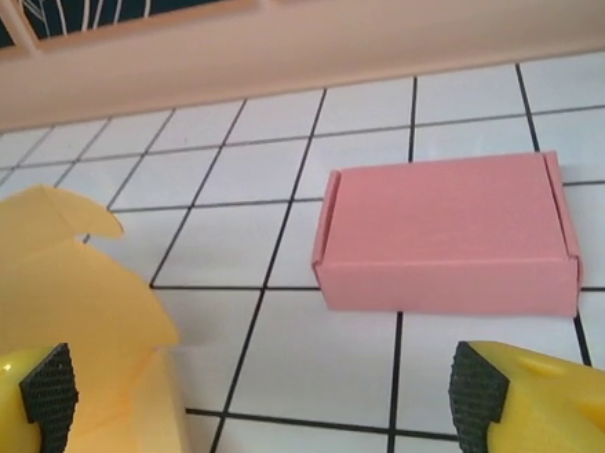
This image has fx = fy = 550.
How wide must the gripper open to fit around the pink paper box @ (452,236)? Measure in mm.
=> 153
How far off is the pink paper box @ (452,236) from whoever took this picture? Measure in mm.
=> 333
